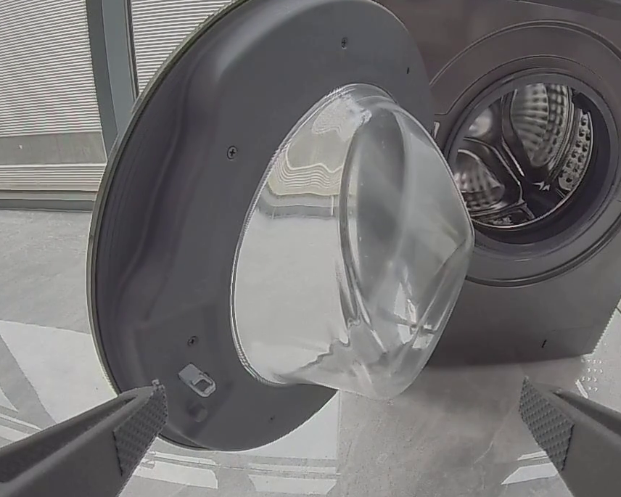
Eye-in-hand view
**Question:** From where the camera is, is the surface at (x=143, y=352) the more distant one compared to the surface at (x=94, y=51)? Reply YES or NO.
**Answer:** NO.

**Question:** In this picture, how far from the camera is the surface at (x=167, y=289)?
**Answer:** It's about 8.3 inches away.

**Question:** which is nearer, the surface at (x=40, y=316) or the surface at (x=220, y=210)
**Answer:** The surface at (x=220, y=210) is in front.

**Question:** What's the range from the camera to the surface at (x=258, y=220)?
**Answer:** It's 9.7 inches away.

